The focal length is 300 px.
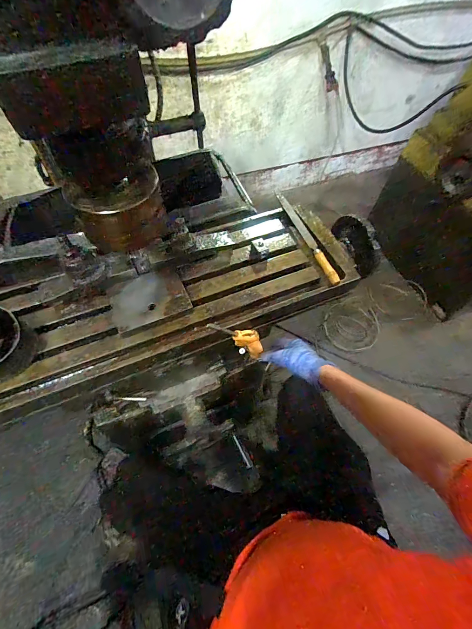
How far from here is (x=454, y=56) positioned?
1564mm

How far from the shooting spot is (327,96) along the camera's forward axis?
1.663m

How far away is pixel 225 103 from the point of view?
1.506 m

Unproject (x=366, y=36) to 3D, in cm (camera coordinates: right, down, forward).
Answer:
(64.5, -137.7, 149.1)

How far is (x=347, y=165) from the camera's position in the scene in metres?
2.317

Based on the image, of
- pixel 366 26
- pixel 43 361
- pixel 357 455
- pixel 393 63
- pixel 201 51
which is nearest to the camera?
pixel 43 361

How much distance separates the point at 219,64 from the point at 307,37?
427mm

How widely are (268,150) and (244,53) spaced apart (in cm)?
51.2

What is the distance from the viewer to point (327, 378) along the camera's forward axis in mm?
503

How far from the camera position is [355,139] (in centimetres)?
192.3

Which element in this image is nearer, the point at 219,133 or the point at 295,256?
the point at 295,256

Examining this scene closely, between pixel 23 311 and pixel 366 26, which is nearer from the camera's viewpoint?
pixel 23 311

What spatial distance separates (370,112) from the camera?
1790 mm

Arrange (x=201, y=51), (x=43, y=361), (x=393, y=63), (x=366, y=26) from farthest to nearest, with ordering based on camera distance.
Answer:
(x=393, y=63)
(x=366, y=26)
(x=201, y=51)
(x=43, y=361)

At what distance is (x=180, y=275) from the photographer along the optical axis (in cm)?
55.3

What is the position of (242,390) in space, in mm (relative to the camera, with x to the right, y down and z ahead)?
(14, 169, 675)

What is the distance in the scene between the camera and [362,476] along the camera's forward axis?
0.577 meters

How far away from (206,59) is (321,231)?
47.40 inches

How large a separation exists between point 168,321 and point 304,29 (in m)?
1.592

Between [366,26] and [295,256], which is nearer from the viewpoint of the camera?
[295,256]

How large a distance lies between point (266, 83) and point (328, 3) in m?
0.378

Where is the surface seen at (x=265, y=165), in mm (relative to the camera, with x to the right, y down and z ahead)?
(181, -925, 1878)

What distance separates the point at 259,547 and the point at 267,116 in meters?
1.854
